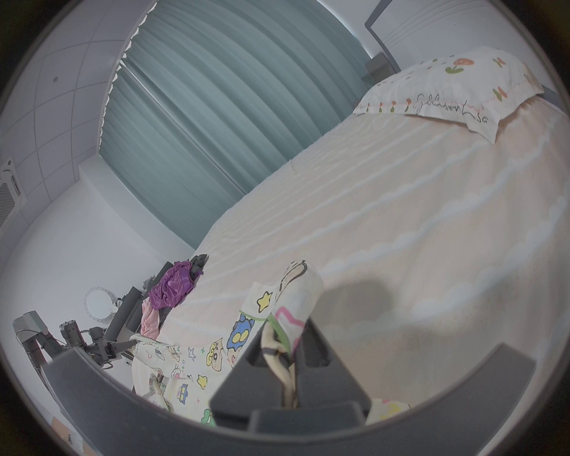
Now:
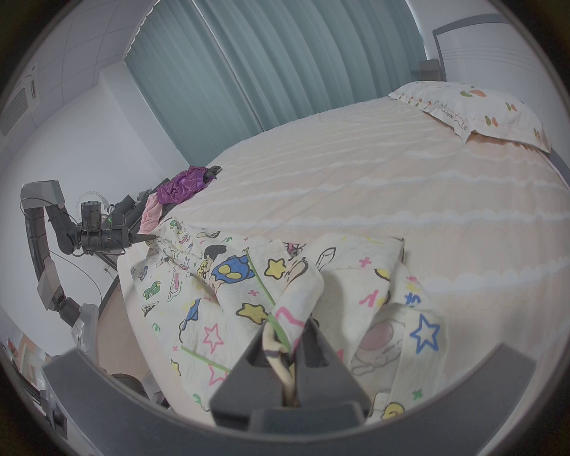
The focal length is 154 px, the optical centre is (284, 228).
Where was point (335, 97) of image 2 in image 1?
[302, 137]
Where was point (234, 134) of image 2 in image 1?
[218, 205]
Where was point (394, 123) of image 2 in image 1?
[382, 147]
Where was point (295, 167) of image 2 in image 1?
[276, 270]
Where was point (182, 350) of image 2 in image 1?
out of view
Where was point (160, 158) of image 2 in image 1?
[157, 243]
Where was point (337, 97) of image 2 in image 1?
[304, 136]
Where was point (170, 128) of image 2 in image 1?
[159, 212]
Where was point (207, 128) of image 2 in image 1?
[192, 205]
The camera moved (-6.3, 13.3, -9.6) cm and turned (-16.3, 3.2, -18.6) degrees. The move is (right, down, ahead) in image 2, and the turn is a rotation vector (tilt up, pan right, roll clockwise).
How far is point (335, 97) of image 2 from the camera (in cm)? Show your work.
In image 1: (302, 137)
Lens distortion: too large to triangulate
Depth by eye ≈ 102.8 cm
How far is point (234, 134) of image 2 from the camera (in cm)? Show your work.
In image 1: (218, 205)
Lens distortion: too large to triangulate
Depth by eye ≈ 159.6 cm
